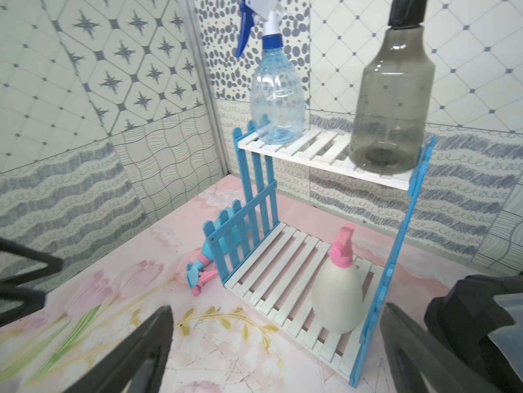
Is the white bottle at 337,290 less than 10 cm wide from edge to edge? Return a boolean.
True
the spot where the light-blue spray bottle at 278,102 is: what camera-relative move (left/right, up/down, forward/back) gets the shelf rack at 267,268 there? [centimetres]
Right 2.1 cm, up 28.1 cm, back 17.3 cm.
Going from the light-blue spray bottle at 278,102 to the white bottle at 337,290, what are the camera-frame left/right, up/down and forward/back distances? [centimetres]
Right 8.7 cm, down 25.7 cm, forward 0.3 cm.
